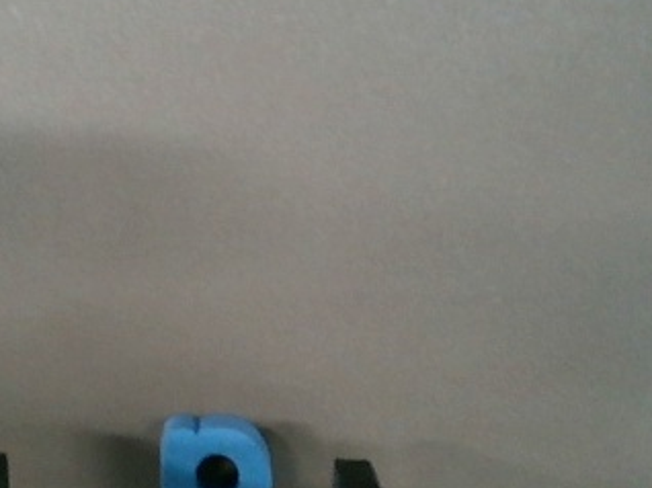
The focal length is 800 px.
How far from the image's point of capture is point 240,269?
0.547ft

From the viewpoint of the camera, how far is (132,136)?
0.158 metres

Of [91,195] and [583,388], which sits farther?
[583,388]

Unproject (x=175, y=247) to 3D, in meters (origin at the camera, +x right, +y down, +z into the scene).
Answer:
(-0.032, 0.001, 0.164)

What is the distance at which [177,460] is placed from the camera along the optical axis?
0.165 m

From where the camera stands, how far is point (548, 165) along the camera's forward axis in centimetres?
16.8

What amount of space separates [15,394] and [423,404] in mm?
89

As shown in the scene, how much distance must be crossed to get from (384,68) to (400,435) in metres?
0.079

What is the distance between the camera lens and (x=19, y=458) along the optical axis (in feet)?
0.563

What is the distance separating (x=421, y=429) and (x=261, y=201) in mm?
62

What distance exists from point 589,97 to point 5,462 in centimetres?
14.0

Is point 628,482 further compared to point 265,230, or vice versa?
point 628,482

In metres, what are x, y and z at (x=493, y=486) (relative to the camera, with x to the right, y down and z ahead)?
(0.036, 0.054, 0.184)

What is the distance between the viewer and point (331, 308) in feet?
0.560

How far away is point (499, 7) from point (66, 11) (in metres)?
0.085

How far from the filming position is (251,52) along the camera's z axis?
0.156 meters

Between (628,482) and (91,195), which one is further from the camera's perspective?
(628,482)

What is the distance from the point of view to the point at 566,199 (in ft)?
0.559

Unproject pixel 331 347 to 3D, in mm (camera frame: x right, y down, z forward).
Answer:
(1, 22, 173)

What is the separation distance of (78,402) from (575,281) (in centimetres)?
10.9

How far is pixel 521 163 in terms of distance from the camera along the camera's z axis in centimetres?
16.8
